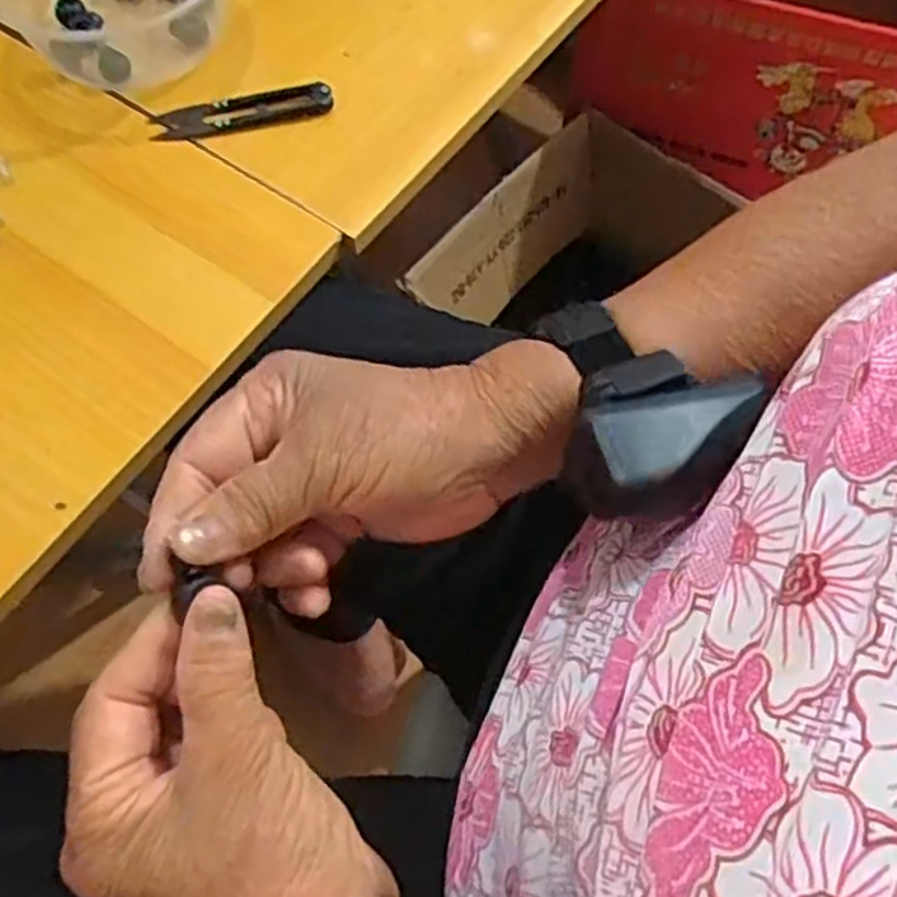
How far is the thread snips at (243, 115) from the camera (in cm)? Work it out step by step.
Endpoints: (156, 135), (334, 101)
Physical size ≈ 10.3 cm
Apparent size = √((334 − 156)² + (135 − 101)²) = 181 px
Focal length ≈ 840 px
Distance = focal length × physical size / apparent size = 840 × 10.3 / 181 = 47.8 cm
